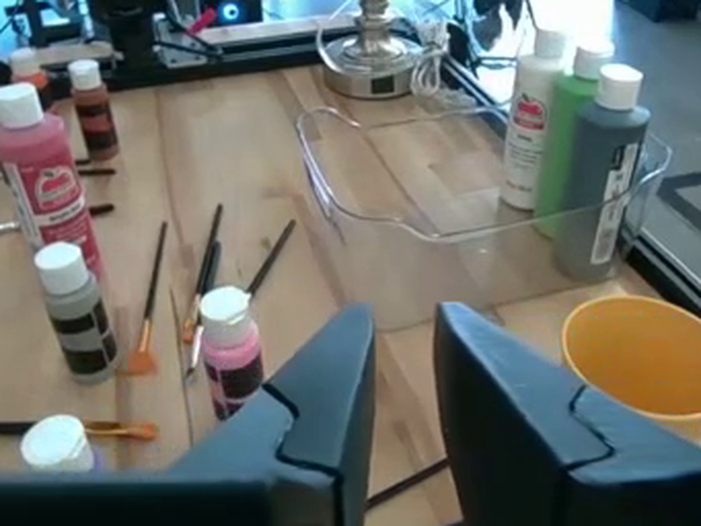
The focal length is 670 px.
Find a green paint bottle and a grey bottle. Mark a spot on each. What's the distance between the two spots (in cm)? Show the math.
Green paint bottle: pixel (574, 87), depth ~ 48.8 cm
Grey bottle: pixel (615, 122), depth ~ 44.9 cm
Offset across the image ~ 3.5 cm
Depth offset = 48.8 - 44.9 = 3.9 cm
Straight-line distance = sqrt(offset across the image**2 + depth offset**2) = sqrt(3.5**2 + 3.9**2) = 5.2 cm
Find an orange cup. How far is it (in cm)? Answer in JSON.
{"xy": [642, 350], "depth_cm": 35.9}
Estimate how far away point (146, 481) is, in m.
0.04
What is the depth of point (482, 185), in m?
0.64
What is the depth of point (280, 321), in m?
0.50
